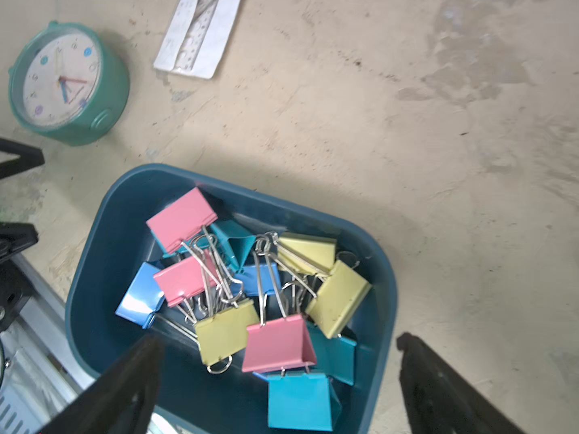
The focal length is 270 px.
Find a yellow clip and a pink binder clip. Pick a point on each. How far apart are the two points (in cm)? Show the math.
Yellow clip: pixel (345, 287), depth ≈ 22.3 cm
Pink binder clip: pixel (280, 348), depth ≈ 20.3 cm
Difference across the image ≈ 6.4 cm
Depth difference = 22.3 - 20.3 = 2.0 cm
Distance = √(difference across the image² + depth difference²) = √(6.4² + 2.0²) = 6.7 cm
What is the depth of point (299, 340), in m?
0.201
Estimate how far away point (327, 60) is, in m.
0.293
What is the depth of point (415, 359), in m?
0.086
